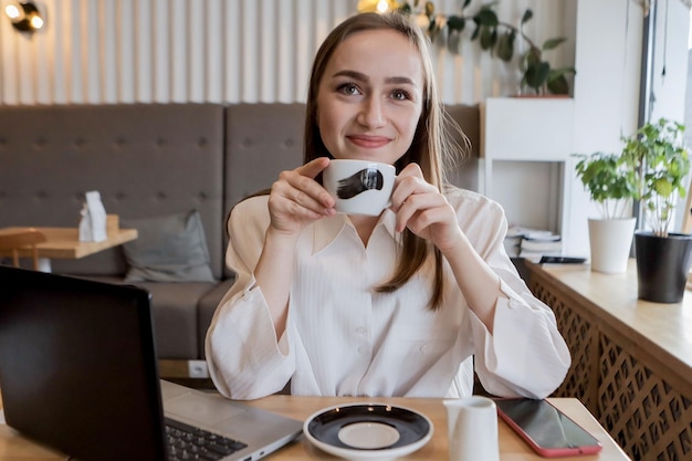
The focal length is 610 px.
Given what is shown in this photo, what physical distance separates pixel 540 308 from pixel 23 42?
3.43 m

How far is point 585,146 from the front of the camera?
305 cm

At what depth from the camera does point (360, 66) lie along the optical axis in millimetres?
1090

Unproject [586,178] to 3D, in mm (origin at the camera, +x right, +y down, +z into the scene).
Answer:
(877, -189, 2227)

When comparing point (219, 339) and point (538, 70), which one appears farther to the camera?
point (538, 70)

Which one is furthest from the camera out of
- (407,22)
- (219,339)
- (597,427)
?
(407,22)

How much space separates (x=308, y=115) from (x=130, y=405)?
812mm

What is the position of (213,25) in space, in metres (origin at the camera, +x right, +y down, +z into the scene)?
(-0.72, -1.12, 3.33)

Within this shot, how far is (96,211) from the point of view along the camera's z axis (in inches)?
97.3

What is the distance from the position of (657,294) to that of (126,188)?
99.1 inches

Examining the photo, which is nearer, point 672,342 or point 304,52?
point 672,342

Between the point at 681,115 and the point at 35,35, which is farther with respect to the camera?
the point at 35,35

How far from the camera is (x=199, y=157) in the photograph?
3154 mm

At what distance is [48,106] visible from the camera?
325 centimetres

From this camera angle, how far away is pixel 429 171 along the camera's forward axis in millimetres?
1228

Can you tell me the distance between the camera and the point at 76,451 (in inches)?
26.4

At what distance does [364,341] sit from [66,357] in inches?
22.5

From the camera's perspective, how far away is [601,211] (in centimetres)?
307

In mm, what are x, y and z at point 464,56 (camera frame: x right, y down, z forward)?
(634, -926, 3256)

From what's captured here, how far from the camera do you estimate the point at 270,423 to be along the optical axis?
2.51 ft

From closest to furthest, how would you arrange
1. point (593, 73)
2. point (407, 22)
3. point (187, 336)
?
1. point (407, 22)
2. point (187, 336)
3. point (593, 73)

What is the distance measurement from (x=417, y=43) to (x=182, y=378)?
1.94m

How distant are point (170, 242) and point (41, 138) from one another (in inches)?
37.9
